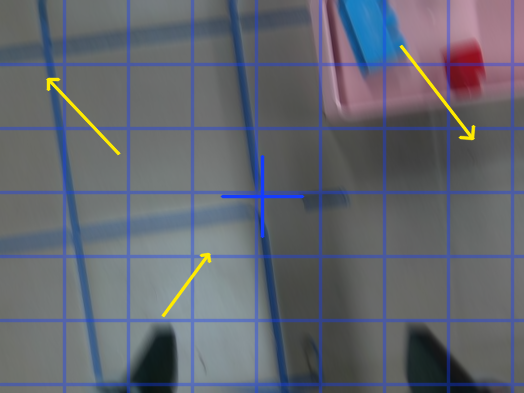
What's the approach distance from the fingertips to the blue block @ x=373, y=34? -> ~326 mm
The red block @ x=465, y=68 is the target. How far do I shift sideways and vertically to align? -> 231 mm to the right, 181 mm up
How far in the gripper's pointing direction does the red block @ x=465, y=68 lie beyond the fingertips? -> ~328 mm
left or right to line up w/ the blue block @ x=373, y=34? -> right
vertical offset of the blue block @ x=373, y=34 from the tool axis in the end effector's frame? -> 221 mm up
